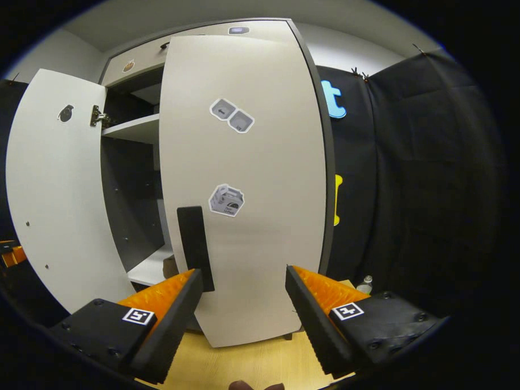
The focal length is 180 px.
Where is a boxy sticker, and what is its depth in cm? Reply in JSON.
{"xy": [227, 197], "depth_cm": 28.9}
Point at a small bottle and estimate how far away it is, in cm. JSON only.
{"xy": [366, 286], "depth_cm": 45.1}
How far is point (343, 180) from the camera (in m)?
0.906
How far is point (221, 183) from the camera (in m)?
0.286
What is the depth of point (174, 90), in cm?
27.1
